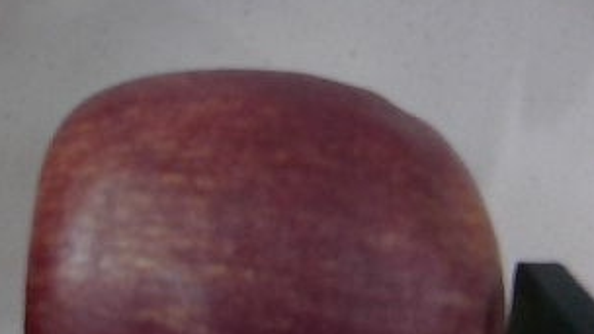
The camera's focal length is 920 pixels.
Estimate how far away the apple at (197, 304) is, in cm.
12.2
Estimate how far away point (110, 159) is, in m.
0.12
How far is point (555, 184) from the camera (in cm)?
18.5
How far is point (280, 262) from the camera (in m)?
0.11
